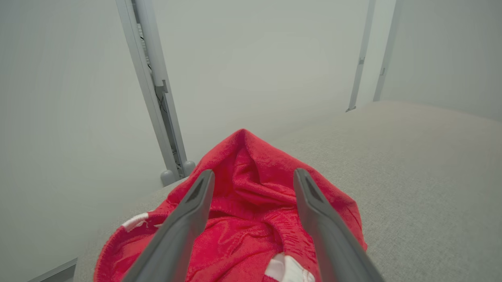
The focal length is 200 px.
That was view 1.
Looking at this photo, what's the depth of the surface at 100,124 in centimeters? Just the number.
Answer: 40.2
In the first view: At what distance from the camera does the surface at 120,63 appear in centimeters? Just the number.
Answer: 39.5
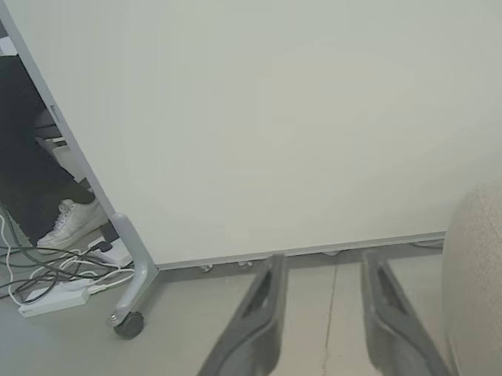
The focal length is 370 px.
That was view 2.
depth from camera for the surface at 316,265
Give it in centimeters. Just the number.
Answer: 95.6
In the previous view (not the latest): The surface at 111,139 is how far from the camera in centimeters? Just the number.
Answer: 42.3
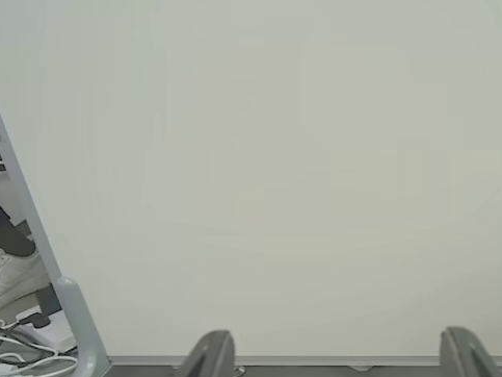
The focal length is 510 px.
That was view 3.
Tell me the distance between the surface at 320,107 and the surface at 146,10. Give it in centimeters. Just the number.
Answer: 25.4
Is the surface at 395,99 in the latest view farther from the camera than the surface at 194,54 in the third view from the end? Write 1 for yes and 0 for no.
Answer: 1
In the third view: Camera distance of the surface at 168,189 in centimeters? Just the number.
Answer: 82.2
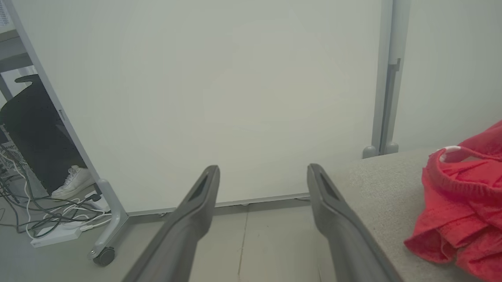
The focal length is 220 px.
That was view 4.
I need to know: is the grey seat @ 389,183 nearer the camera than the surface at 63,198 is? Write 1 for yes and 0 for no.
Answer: 1
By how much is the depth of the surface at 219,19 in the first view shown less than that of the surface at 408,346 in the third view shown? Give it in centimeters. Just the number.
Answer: 31.0
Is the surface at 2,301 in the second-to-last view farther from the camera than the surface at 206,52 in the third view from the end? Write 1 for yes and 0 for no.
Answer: 1
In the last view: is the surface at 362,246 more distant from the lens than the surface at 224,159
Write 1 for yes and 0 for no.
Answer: 0
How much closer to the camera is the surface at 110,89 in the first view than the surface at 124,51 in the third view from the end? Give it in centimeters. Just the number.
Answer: 38.9
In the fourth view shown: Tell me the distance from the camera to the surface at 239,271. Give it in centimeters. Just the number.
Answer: 64.3
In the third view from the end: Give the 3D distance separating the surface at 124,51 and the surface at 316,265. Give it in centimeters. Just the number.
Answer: 64.5
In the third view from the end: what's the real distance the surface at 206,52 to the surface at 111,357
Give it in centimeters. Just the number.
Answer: 70.9
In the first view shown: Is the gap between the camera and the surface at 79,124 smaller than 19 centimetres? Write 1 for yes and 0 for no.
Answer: 0
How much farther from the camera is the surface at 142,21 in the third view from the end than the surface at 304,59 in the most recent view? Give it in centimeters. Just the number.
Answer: 12.9
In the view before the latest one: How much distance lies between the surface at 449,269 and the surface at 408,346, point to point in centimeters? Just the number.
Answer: 15.7
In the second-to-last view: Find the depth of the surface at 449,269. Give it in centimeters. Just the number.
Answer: 73.8
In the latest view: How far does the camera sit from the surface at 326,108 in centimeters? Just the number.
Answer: 67.5
